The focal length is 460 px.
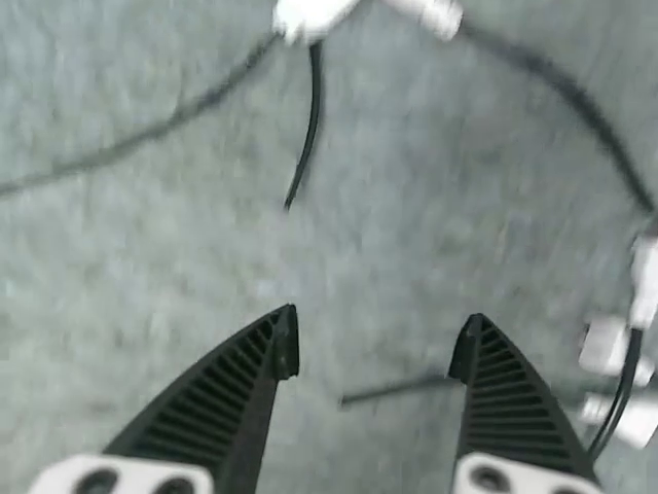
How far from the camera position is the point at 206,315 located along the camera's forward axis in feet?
0.704

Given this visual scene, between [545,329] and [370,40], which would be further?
[545,329]

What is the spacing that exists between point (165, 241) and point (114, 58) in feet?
0.255

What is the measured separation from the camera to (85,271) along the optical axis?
20.7cm

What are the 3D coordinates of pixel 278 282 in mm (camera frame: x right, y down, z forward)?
(-28, 16, 213)

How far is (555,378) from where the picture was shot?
23.1cm

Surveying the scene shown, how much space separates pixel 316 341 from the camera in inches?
8.66

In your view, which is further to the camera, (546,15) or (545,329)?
(545,329)

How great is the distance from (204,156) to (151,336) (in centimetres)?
8.6

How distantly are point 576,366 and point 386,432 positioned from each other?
10.0cm

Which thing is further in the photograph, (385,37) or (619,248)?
(619,248)

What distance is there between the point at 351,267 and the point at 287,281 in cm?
3.0

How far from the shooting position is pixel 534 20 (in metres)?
0.197

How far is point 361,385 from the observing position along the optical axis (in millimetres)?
226

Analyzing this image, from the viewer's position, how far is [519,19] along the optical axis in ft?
0.644

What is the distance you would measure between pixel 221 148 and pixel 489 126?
0.385 ft

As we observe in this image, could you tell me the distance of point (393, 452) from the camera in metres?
0.236

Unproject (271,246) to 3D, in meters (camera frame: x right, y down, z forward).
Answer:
(-0.030, 0.000, 0.209)

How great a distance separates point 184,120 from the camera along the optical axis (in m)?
0.196

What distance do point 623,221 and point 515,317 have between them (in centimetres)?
6.6

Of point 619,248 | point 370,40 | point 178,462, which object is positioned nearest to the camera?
point 178,462

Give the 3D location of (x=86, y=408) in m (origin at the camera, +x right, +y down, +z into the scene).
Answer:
(-0.120, 0.077, 0.222)

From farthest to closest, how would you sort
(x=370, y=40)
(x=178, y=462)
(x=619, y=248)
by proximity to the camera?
(x=619, y=248) → (x=370, y=40) → (x=178, y=462)
